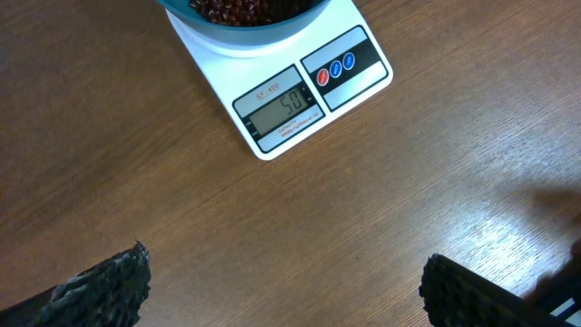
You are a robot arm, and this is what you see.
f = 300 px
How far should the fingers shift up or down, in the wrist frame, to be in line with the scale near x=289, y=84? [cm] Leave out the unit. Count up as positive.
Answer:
1.9
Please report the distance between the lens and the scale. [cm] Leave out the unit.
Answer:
26.8
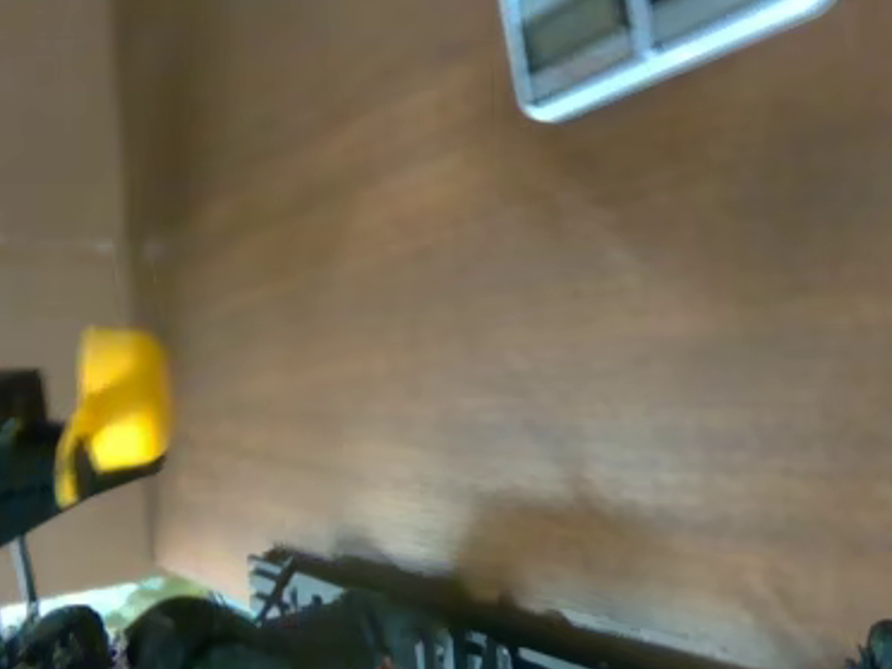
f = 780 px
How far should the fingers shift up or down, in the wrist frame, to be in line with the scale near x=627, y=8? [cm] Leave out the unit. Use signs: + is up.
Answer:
7.3
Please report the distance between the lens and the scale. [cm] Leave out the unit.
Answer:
32.3
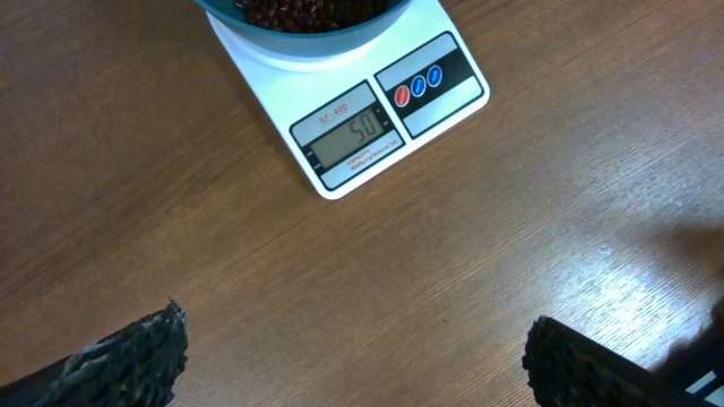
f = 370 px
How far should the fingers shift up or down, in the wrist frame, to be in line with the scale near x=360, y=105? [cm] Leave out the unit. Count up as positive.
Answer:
1.9
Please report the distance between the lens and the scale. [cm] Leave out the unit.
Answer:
26.9
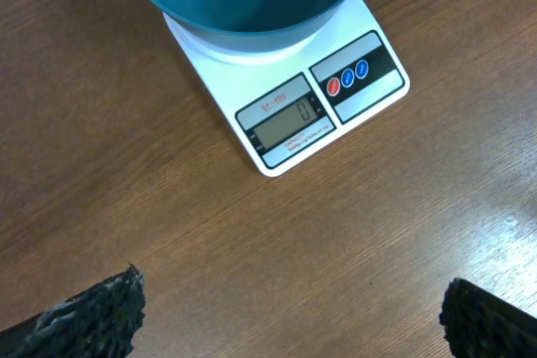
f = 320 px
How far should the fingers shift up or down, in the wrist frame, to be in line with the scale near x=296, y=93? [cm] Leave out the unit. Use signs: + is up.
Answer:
1.8
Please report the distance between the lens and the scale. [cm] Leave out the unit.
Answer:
27.0
